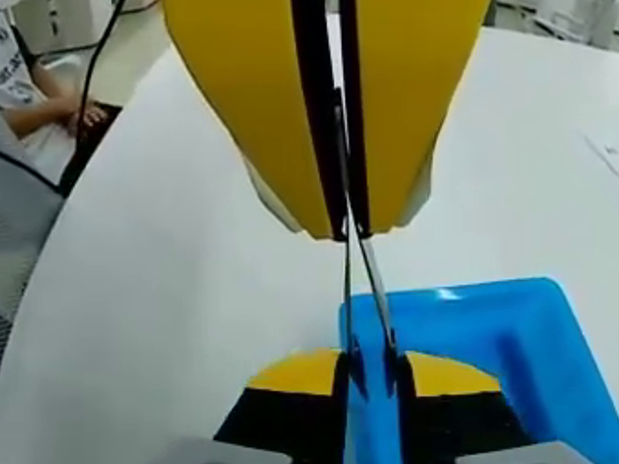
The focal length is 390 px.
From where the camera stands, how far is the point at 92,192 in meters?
0.314

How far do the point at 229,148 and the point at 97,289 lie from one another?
0.599ft

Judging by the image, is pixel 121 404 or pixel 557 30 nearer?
pixel 121 404

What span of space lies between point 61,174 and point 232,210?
0.679 m

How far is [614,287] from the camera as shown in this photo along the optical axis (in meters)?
0.232

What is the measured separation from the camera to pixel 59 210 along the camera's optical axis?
0.301 metres

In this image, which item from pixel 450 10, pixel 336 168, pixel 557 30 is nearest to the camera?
pixel 450 10

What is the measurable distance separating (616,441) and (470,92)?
0.450 m

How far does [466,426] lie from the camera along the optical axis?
0.068 m

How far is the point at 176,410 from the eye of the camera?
191mm

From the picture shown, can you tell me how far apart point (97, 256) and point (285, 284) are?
0.484 ft

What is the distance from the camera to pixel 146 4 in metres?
3.534

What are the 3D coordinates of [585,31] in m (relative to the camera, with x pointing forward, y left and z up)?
(1.635, -1.611, 1.166)

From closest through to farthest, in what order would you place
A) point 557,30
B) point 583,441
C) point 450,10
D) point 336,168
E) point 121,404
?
1. point 450,10
2. point 336,168
3. point 583,441
4. point 121,404
5. point 557,30

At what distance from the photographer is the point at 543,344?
183mm

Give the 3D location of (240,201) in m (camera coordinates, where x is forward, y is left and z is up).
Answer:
(0.308, 0.056, 0.023)

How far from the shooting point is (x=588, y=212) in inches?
11.45

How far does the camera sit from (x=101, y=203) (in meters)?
0.305

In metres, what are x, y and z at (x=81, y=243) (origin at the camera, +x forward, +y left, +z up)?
(0.273, 0.184, -0.015)

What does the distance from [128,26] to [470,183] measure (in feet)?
13.064

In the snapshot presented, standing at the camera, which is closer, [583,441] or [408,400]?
[408,400]

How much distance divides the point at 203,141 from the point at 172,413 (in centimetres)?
26.0

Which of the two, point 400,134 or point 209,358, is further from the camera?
point 209,358
